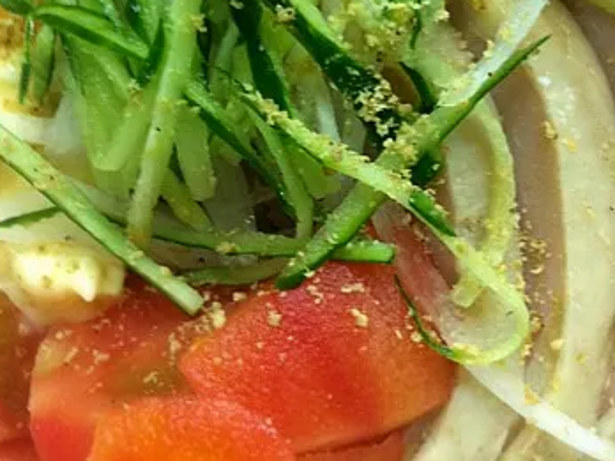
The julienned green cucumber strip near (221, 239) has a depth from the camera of 270 millimetres.
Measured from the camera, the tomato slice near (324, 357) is 258 millimetres away.
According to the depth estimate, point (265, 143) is 264 millimetres from the camera.
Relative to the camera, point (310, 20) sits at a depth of 261 millimetres.
